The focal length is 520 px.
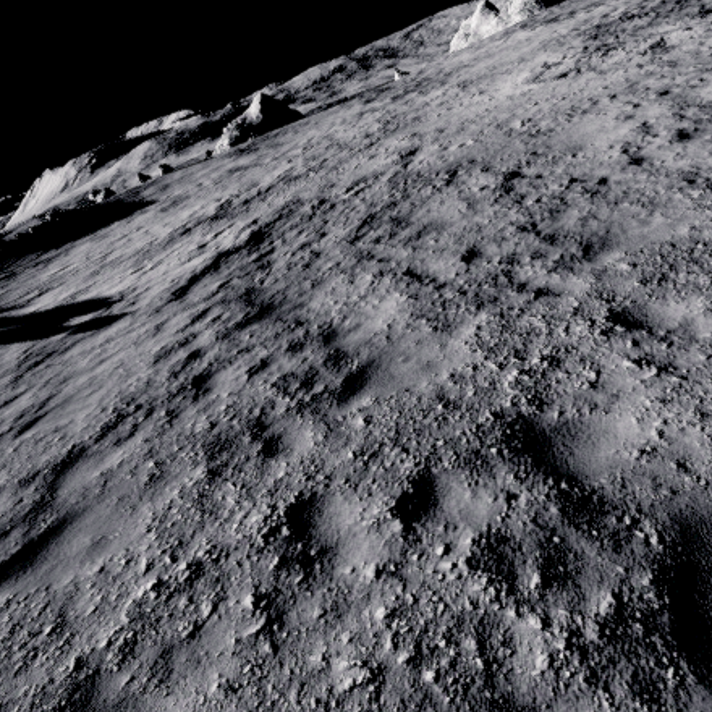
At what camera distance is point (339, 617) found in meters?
3.47

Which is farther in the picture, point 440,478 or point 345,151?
point 345,151

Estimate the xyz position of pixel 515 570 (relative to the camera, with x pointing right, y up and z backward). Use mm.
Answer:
(1066, -1451, -3479)

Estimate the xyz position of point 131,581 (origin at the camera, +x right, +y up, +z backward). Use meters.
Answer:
(-1.97, -1.98, -4.32)

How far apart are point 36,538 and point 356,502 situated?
3.65m

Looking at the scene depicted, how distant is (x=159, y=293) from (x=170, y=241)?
9.15 metres

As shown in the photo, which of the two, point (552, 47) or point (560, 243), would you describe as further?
point (552, 47)

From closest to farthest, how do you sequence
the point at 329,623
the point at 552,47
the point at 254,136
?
the point at 329,623
the point at 552,47
the point at 254,136

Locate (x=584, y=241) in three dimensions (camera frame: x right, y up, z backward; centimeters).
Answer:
(340, 168, -810)

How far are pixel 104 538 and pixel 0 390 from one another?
779 centimetres

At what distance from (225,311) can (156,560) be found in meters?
7.08

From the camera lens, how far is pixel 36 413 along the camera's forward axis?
8.81 metres

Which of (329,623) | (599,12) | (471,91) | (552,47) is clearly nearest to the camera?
(329,623)

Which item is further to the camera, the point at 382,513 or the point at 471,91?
the point at 471,91

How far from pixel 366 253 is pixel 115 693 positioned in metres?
9.33

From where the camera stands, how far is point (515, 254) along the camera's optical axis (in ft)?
28.0

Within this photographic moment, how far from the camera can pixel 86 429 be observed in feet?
24.7

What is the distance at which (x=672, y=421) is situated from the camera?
14.3ft

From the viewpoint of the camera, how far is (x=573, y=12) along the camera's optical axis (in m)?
56.2

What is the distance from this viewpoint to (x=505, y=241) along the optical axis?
30.1 feet

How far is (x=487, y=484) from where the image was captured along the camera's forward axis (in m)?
4.28

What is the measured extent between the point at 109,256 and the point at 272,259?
1540cm

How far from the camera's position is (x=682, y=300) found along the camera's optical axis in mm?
5895
